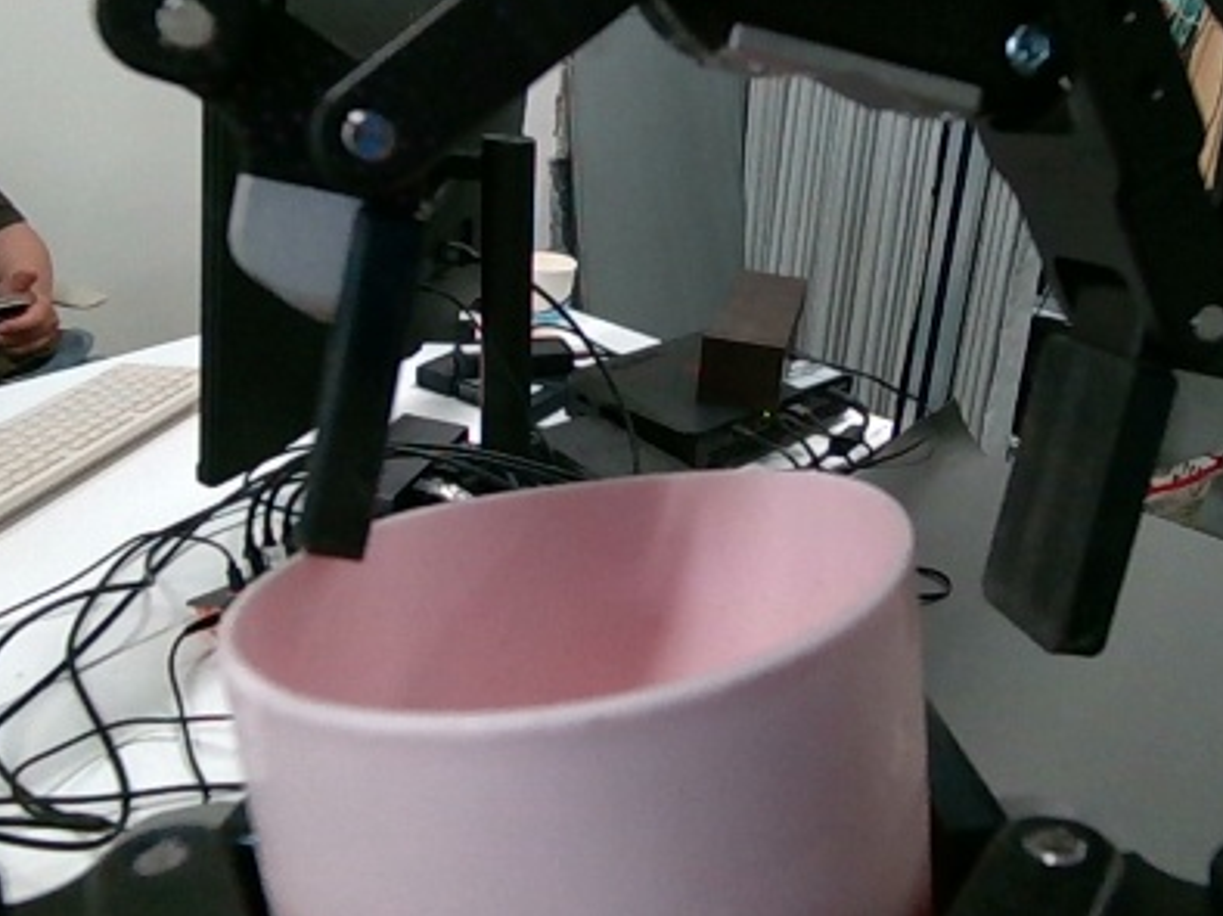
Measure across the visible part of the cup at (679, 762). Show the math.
Real span ≈ 5.9 cm
Endpoints: (243, 762), (923, 762)
Span in the image = 923 − 243 = 680 px
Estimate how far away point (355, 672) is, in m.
0.132
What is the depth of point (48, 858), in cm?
64.5
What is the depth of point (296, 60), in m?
0.132
